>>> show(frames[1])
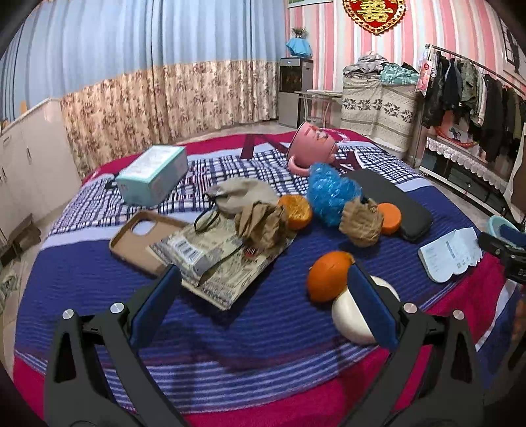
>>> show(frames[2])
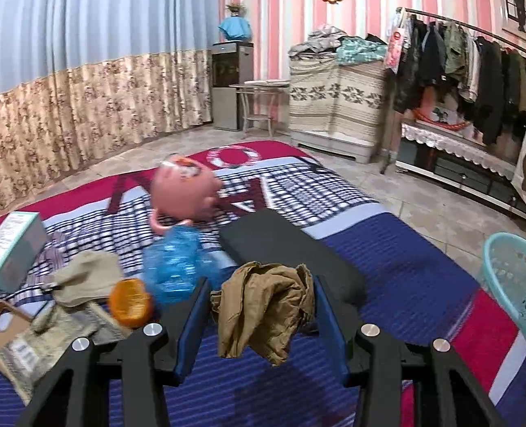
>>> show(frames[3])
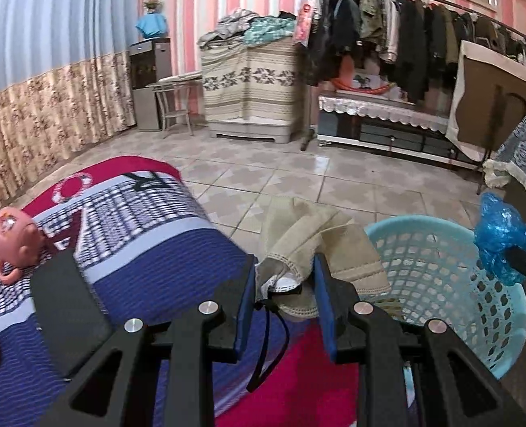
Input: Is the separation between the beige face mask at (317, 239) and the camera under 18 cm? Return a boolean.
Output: True
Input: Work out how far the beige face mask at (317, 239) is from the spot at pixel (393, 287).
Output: 31.9 cm.
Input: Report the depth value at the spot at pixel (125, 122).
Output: 242.6 cm.
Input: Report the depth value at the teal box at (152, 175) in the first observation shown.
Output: 24.0 cm.
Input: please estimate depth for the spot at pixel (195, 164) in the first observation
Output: 34.7 cm.
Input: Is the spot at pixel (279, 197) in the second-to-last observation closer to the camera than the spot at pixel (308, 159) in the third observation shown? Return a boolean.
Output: True
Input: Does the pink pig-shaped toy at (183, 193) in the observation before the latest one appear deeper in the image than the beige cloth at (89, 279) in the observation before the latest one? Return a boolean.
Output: True
